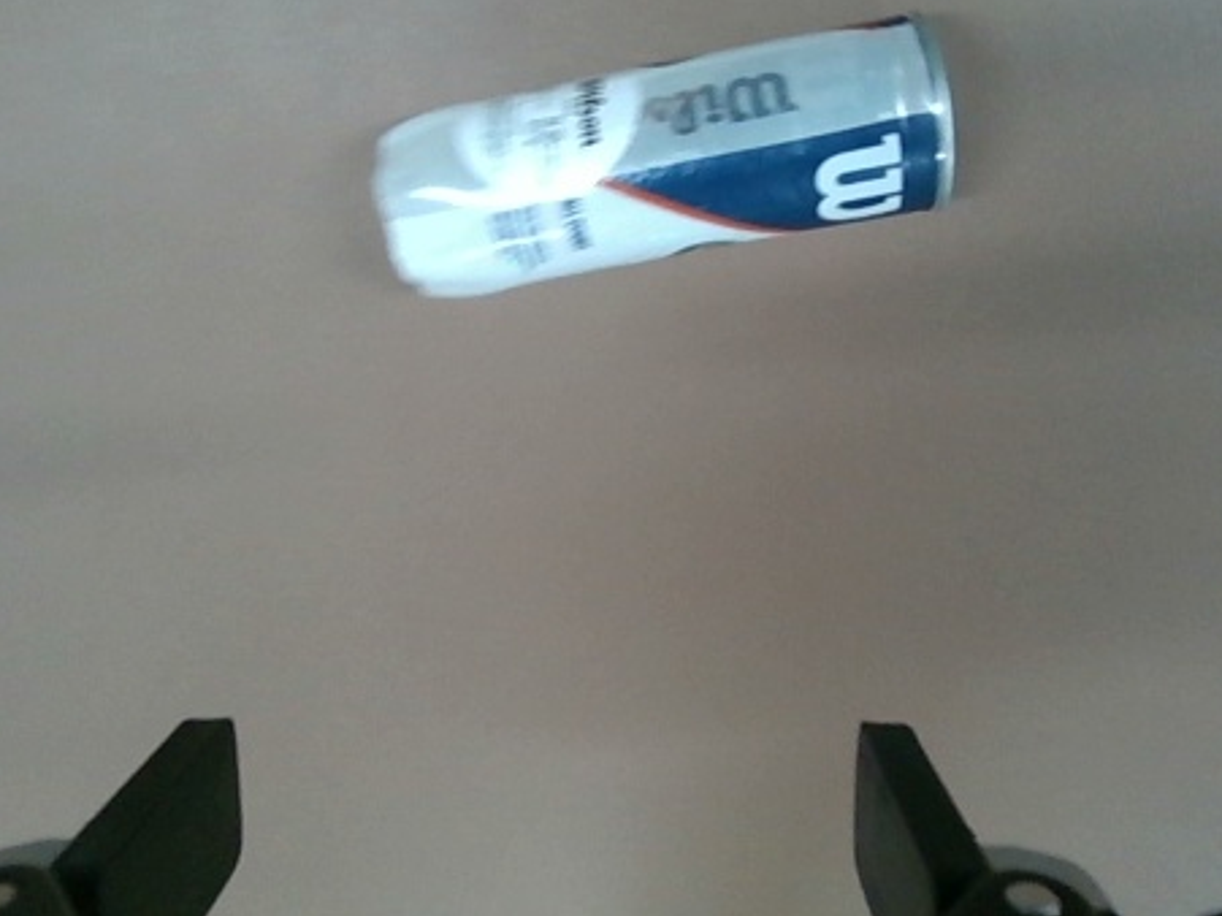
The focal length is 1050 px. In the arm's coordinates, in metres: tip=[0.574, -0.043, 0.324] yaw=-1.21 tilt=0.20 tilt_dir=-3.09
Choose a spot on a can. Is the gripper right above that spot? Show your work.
Can: pixel (806, 131)
Spot straight below the gripper: (632, 328)
Gap right in the picture ~ 0.067 m
Gap up in the picture ~ 0.089 m
Picture right, in the arm's axes = (cos(yaw), sin(yaw)) = (cos(-1.21), sin(-1.21)) = (0.353, -0.936)
Picture up, in the arm's axes = (-sin(yaw), cos(yaw)) = (0.936, 0.353)
Move = gap right * picture right + gap up * picture up = 0.067 * (0.353, -0.936) + 0.089 * (0.936, 0.353) = (0.107, -0.031) m
Target = tip + move = (0.574, -0.043) + (0.107, -0.031) = (0.681, -0.074) m
Distance to move = sqrt(0.107**2 + (-0.031)**2) = 0.111 m
Lined up (within 0.02 m)? 0.111 >= 0.02, so no
